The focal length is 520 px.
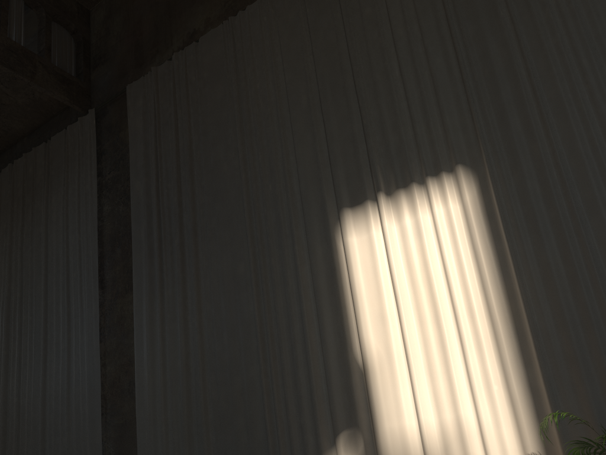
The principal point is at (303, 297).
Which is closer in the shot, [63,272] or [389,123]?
[389,123]

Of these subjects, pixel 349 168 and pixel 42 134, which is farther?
pixel 42 134

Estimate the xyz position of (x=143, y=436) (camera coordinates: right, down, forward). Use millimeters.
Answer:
(-2551, 2212, 8318)

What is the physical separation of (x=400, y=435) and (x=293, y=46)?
6.02 meters

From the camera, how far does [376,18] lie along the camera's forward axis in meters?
7.33

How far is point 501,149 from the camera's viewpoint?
607 cm

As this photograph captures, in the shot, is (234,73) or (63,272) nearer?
(234,73)

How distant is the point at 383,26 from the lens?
727cm

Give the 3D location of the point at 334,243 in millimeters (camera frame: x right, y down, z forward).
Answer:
(428, -730, 7023)

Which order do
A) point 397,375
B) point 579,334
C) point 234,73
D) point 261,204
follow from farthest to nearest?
point 234,73 > point 261,204 > point 397,375 > point 579,334

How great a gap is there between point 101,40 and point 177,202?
526cm

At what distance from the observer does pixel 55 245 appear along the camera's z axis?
10.6 metres

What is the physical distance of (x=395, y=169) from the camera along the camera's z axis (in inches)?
265

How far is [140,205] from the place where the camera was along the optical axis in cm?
939

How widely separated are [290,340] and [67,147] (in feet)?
23.8

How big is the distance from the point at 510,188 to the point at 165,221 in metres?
5.60

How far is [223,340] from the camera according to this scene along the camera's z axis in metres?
7.79

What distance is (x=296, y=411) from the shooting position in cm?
692

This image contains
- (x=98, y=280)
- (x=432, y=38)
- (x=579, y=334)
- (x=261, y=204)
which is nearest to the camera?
(x=579, y=334)

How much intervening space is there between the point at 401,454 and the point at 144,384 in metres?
4.50

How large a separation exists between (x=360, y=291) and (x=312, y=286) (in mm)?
801

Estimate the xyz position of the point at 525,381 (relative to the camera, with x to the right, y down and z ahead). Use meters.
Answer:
(2.36, 0.89, 5.50)

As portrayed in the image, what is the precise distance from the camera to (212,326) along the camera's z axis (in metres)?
7.96
